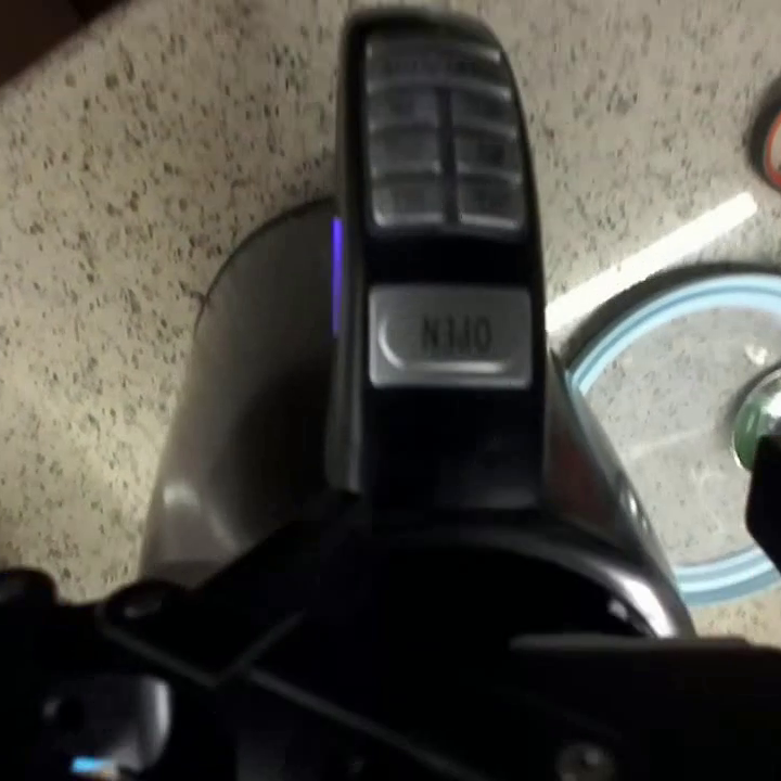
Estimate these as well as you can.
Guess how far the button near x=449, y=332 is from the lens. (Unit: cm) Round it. 15 centimeters.
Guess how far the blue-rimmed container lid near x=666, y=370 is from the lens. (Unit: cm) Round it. 40 centimeters.
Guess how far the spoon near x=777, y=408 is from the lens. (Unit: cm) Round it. 40 centimeters.
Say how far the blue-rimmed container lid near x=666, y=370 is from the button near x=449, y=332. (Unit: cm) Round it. 28 centimeters.
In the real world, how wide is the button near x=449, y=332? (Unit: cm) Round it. 2 centimeters.
